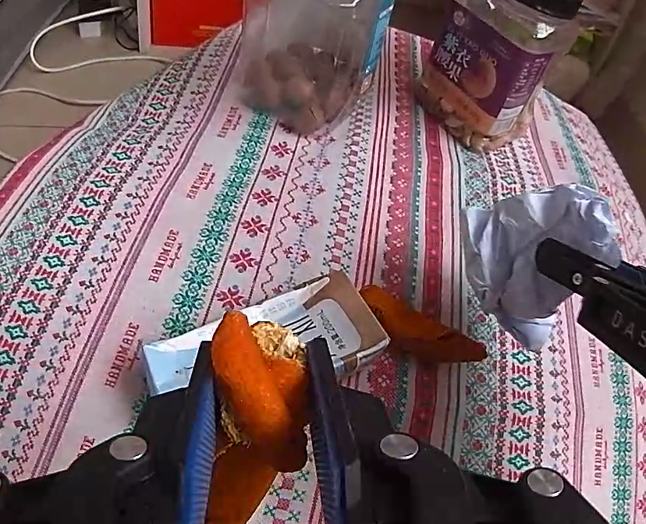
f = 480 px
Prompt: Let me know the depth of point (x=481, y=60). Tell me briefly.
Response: Maybe 35.4 centimetres.

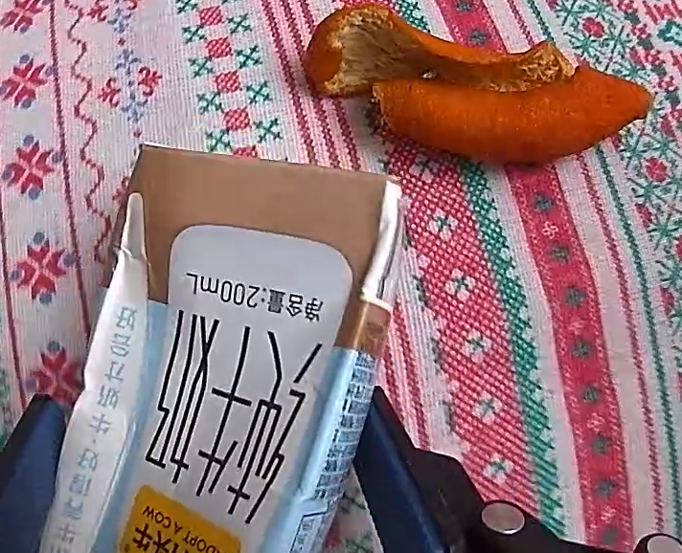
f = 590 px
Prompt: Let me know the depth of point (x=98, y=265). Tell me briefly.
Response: Maybe 13.6 centimetres.

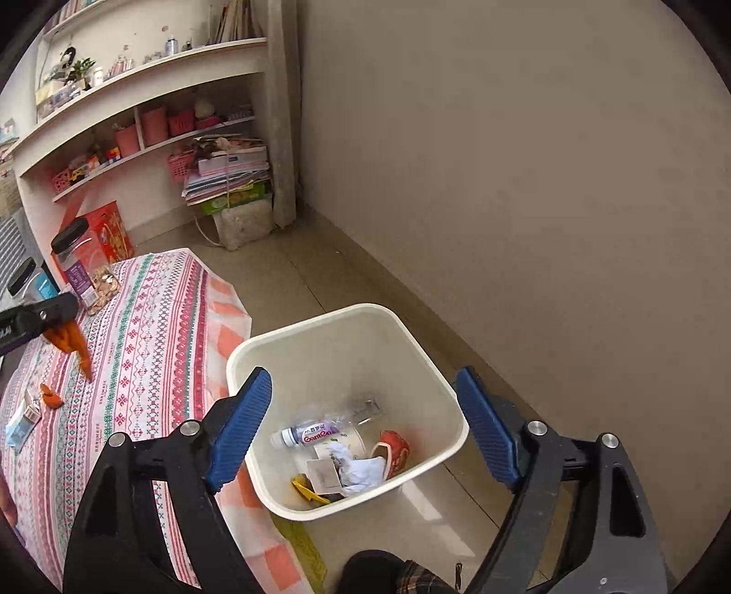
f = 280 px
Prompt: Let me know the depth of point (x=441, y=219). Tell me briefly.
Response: Maybe 51.3 centimetres.

